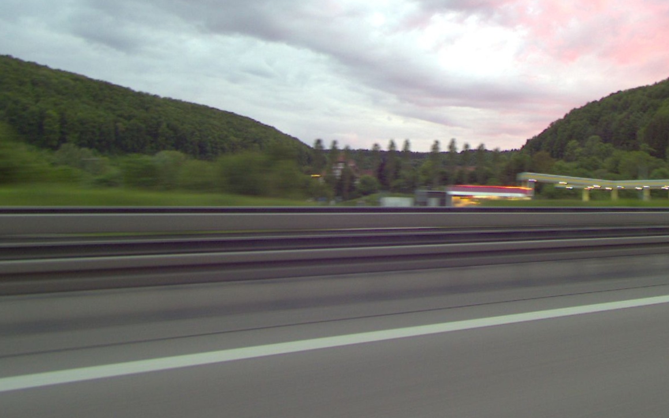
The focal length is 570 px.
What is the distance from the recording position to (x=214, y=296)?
24.8ft

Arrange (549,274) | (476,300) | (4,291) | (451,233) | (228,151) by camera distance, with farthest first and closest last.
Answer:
(228,151)
(451,233)
(549,274)
(476,300)
(4,291)

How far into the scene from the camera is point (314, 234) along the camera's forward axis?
943 cm

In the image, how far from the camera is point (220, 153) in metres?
69.3

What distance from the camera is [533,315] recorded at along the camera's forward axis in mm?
6634

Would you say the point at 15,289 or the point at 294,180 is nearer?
the point at 15,289

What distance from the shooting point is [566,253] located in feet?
28.7

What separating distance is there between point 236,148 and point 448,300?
64.8 metres

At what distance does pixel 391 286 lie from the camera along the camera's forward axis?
333 inches

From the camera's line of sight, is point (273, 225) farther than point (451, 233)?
No

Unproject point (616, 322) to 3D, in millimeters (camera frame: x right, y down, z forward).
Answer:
(3214, 1243, 6229)

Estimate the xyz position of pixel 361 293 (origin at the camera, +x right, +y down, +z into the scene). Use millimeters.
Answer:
(387, 1104, 7826)

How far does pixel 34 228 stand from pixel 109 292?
94 cm

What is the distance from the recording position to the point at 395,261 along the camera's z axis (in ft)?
24.1

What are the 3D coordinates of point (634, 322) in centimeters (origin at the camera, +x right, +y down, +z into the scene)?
(346, 126, 630)

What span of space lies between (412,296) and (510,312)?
1427mm

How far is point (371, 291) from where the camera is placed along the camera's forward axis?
7907 millimetres

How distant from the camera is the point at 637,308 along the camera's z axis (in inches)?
277

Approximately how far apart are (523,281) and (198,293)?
498cm

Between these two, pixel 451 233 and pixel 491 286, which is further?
pixel 451 233

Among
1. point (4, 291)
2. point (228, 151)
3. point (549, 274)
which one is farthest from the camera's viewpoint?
point (228, 151)

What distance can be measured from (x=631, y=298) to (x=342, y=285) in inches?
162

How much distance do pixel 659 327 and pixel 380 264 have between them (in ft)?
10.8
